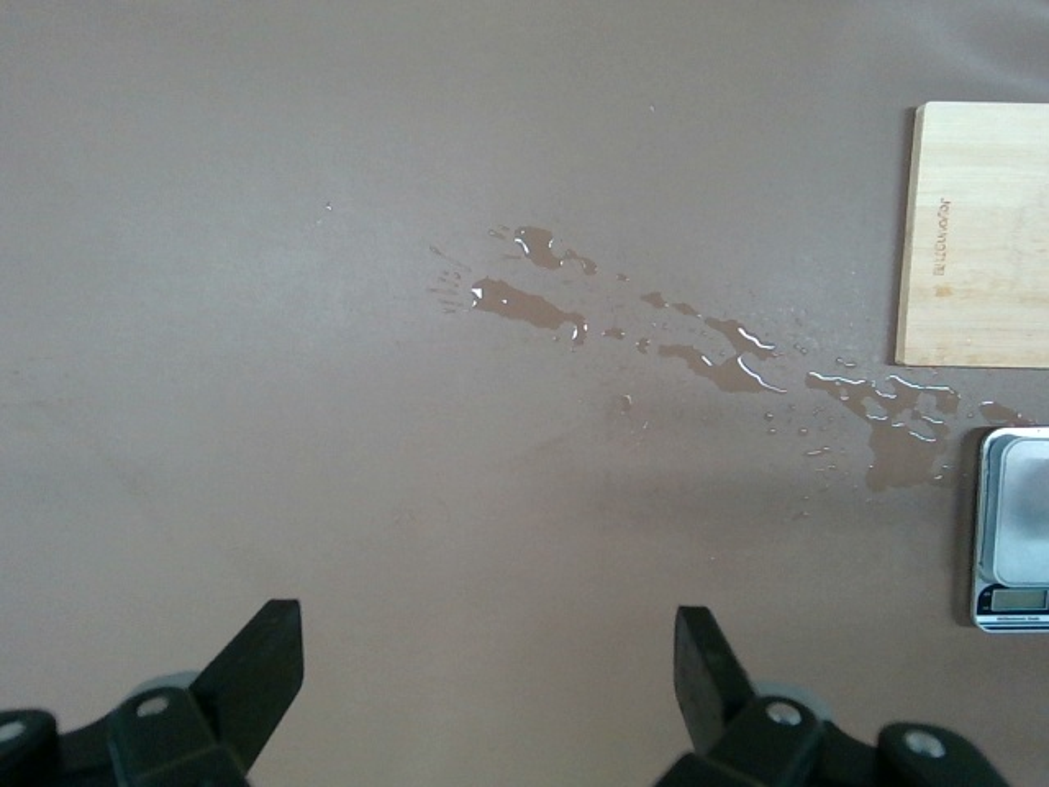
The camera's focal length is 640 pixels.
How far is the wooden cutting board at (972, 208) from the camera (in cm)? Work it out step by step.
Real span ≈ 23.9 cm
Opposite edges: (972, 104), (972, 364)
Span in pixels = 364 - 104 = 260 px
Depth = focal length × real span / span in pixels = 640 × 23.9 / 260 = 58.8 cm
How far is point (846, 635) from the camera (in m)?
0.642
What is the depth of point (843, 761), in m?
0.099
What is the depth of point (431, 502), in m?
0.628
